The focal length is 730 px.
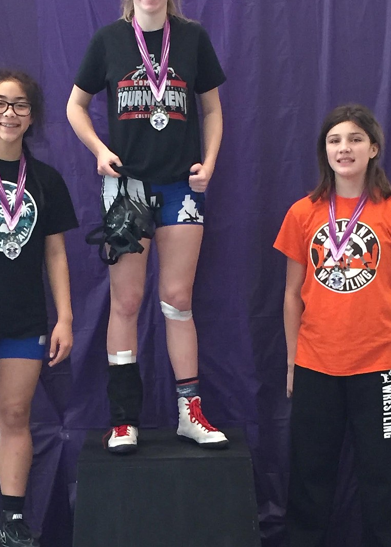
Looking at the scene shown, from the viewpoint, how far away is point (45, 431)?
251 cm

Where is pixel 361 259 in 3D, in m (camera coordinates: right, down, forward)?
(0.49, -0.04, 2.19)

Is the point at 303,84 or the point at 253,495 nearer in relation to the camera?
the point at 253,495

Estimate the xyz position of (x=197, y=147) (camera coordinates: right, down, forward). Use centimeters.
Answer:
(1, -38, 226)

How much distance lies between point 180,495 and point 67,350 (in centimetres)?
53

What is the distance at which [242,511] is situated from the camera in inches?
78.7

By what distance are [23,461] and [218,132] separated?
3.83 ft

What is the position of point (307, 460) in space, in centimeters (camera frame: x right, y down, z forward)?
(34, 57, 222)

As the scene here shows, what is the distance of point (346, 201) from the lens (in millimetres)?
2259

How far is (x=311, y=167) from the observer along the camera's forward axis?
8.41 ft

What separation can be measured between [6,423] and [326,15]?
169 cm

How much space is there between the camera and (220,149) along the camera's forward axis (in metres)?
2.57

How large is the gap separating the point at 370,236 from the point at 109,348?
856mm

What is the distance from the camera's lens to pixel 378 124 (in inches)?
90.6

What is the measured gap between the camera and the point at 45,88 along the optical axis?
2.53 metres

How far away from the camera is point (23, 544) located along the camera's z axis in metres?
2.02

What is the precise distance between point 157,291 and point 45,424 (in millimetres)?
611

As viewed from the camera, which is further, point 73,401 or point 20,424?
point 73,401

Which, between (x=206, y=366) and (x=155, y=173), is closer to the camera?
(x=155, y=173)

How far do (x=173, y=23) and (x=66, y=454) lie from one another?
1455mm

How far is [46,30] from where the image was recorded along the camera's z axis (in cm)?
252
